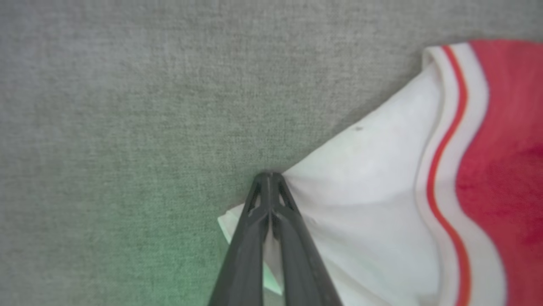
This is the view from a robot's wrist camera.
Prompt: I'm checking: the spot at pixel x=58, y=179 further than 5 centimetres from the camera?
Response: yes

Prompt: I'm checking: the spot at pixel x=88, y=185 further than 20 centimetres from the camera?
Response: no

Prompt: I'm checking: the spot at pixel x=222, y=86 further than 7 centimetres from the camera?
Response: yes

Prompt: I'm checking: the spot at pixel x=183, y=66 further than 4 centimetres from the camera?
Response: yes

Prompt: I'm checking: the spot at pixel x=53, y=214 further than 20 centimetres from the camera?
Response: no

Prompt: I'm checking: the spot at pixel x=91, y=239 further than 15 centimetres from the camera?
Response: no

